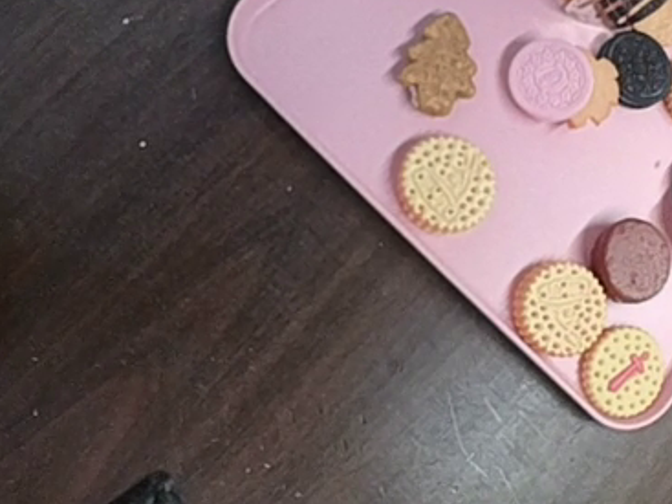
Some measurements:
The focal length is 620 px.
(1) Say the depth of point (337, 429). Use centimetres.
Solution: 28.5 centimetres
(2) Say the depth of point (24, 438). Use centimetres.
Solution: 27.1 centimetres
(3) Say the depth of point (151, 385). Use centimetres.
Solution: 28.0 centimetres
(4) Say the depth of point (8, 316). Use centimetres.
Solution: 27.7 centimetres
